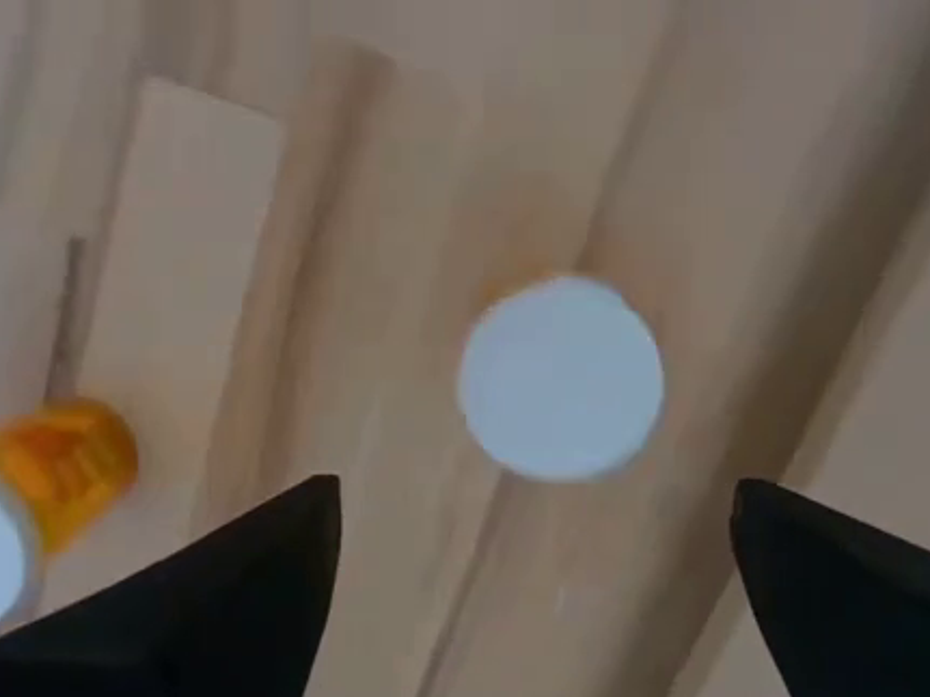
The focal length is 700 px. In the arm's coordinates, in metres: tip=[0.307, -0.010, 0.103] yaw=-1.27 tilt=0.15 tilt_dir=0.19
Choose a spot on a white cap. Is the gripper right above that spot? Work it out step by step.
White cap: pixel (562, 376)
Spot straight below the gripper: (530, 436)
Error right in the picture ≈ 0.007 m
Error up in the picture ≈ 0.013 m
Picture right, in the arm's axes = (cos(yaw), sin(yaw)) = (cos(-1.27), sin(-1.27)) = (0.296, -0.955)
Picture up, in the arm's axes = (-sin(yaw), cos(yaw)) = (0.955, 0.296)
Move = error right × picture right + error up × picture up = 0.007 × (0.296, -0.955) + 0.013 × (0.955, 0.296) = (0.014, -0.003) m
Goal = tip + move = (0.307, -0.010) + (0.014, -0.003) = (0.321, -0.013) m
Length of the move = √(0.014² + (-0.003)²) = 0.014 m
Lined up (within 0.02 m)? 0.014 < 0.02, so yes
